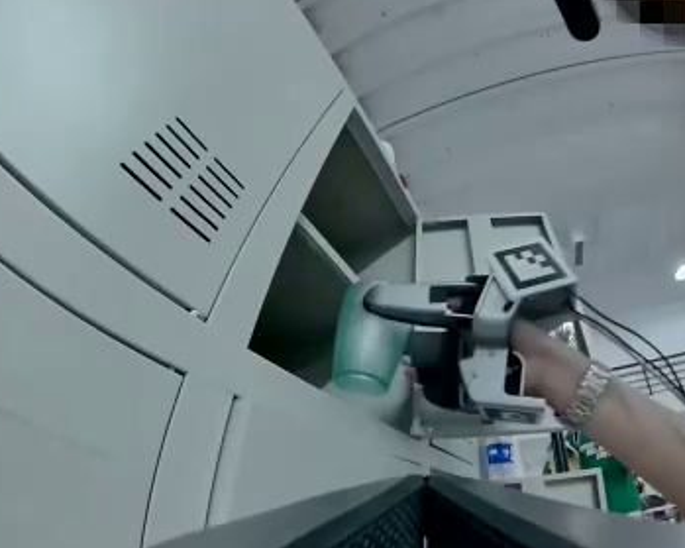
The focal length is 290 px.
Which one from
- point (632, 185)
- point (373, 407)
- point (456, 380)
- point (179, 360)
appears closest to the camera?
point (179, 360)

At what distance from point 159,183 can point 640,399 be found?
373 mm

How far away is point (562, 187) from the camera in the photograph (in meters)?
1.427

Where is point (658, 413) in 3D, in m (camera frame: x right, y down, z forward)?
(0.254, 0.104, 0.137)

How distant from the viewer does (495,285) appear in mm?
224

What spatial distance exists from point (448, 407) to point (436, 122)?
152.0cm

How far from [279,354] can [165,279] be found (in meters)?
0.479

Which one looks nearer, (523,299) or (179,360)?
(179,360)

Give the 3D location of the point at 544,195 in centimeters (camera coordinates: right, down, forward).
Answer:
(114.6, -51.4, 149.2)

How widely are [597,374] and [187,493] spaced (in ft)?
0.948

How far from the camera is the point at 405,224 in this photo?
592 mm

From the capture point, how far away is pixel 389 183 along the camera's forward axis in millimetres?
539

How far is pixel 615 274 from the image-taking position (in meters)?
3.488

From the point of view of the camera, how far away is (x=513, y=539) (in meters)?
0.044

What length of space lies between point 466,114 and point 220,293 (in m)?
1.578

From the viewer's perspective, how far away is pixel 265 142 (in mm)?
250

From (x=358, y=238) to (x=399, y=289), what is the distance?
0.398 meters

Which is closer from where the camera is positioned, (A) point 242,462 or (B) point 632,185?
(A) point 242,462

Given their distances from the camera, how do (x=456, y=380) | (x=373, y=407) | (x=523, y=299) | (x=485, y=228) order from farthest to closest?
(x=485, y=228), (x=373, y=407), (x=456, y=380), (x=523, y=299)

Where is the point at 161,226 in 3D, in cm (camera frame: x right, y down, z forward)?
(-9.5, -2.7, 15.5)

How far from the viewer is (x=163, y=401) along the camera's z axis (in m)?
0.123

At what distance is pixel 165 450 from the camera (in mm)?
113

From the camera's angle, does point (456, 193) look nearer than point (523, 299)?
No
